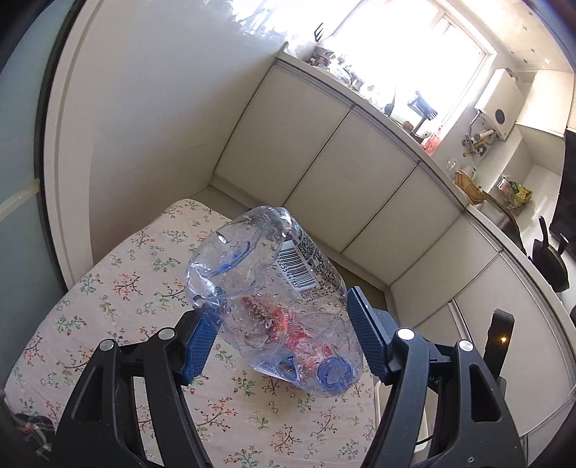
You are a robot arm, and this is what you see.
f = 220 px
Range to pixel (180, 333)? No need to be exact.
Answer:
Approx. 8 cm.
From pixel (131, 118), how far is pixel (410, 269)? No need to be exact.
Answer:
Approx. 138 cm.
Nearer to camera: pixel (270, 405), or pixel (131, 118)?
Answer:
Pixel (270, 405).
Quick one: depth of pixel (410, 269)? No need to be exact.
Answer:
Approx. 113 cm.
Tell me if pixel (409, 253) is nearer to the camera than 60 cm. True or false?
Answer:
False.
